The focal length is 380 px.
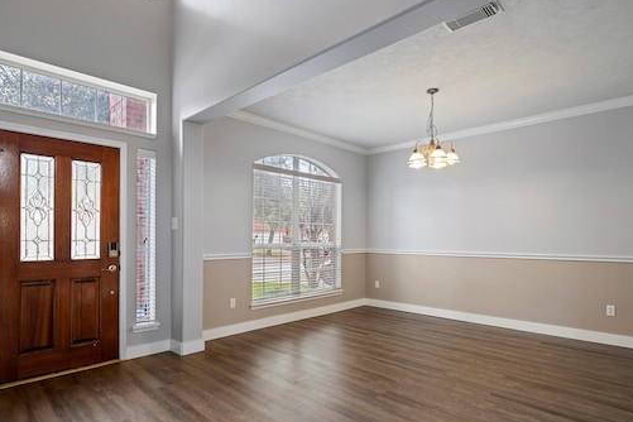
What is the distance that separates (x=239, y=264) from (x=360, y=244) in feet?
8.54

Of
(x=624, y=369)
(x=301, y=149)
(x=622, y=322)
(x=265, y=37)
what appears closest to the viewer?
(x=265, y=37)

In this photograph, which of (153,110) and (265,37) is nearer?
(265,37)

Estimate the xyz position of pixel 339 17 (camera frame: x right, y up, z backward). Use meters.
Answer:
(0.15, 1.24, -2.50)

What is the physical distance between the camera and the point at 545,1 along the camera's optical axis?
2.66m

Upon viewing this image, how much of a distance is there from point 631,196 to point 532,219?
1053 mm

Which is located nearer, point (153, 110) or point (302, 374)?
point (302, 374)

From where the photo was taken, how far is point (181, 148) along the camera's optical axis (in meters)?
4.06

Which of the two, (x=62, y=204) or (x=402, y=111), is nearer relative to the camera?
(x=62, y=204)

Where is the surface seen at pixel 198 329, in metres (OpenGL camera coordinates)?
(-1.28, -1.29, -4.11)

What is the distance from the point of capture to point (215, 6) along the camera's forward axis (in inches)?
146

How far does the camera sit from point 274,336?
4694 mm

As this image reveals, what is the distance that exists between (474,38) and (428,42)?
0.35 m

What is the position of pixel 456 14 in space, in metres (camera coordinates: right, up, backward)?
(0.77, 1.08, -2.15)

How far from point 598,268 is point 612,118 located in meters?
1.80

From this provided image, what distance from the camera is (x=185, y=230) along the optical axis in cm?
402

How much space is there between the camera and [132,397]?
2920 millimetres

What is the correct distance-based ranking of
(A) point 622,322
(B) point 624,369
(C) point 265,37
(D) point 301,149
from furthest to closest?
(D) point 301,149 > (A) point 622,322 > (B) point 624,369 > (C) point 265,37

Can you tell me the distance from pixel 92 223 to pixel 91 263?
384 millimetres

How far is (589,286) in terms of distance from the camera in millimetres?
4659

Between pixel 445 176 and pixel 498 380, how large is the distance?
3.36m

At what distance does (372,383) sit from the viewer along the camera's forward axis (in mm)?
3246

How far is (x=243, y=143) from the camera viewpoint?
16.6 ft
